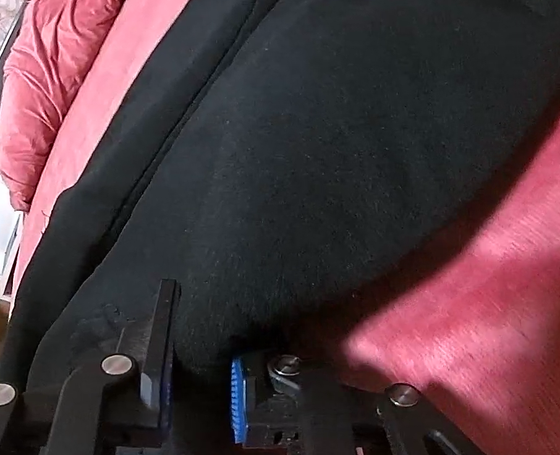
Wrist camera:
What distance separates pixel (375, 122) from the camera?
About 3.8in.
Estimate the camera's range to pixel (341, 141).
About 3.9in.
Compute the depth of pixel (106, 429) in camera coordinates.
About 2.4in.
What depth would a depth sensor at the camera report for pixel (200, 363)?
About 4.0in.
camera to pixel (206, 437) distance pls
About 4.1in.
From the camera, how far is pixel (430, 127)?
About 3.5in.
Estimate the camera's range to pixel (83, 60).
About 34.8in.
